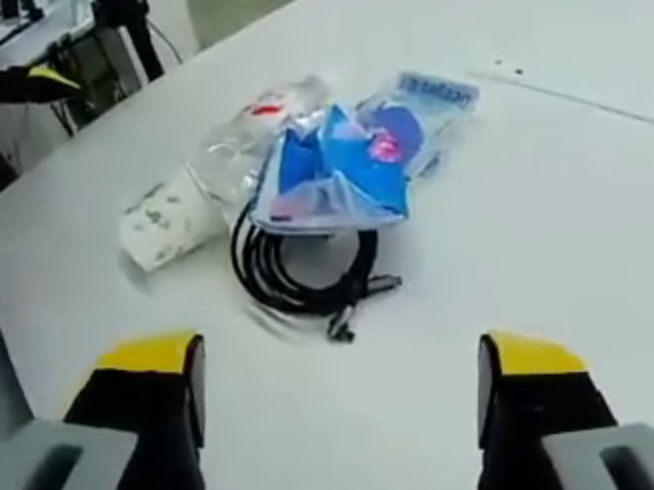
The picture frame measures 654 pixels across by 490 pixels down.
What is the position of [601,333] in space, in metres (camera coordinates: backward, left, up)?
(-0.232, -0.176, -0.068)

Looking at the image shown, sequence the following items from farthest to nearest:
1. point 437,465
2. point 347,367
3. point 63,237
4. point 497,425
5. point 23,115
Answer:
1. point 23,115
2. point 63,237
3. point 347,367
4. point 437,465
5. point 497,425

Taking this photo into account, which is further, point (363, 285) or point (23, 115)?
point (23, 115)

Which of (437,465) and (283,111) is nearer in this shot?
(437,465)

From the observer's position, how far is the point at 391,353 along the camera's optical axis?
0.27m

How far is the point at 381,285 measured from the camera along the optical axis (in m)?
0.29

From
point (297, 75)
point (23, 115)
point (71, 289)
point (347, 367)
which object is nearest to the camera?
point (347, 367)

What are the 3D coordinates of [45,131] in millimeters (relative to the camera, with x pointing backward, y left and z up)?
(-1459, 1206, 413)

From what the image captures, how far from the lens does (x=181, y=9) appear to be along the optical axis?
5.940ft

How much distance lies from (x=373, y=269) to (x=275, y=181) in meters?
0.10

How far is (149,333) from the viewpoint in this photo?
30.6cm

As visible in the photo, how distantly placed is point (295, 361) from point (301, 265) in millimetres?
79

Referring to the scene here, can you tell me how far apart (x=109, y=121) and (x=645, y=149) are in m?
0.69

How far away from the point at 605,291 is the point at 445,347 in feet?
0.39

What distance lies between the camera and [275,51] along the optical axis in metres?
0.60

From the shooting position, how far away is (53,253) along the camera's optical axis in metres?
0.39

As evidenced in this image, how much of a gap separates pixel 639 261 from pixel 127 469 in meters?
0.33

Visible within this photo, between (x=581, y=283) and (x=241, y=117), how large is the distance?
32.4cm

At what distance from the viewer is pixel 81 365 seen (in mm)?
293

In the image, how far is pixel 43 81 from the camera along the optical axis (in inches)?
10.36

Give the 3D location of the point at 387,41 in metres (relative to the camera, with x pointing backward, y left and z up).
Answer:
(-0.544, -0.087, 0.286)

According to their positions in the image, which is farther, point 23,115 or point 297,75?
point 23,115

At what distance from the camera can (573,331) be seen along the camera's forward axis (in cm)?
24.0
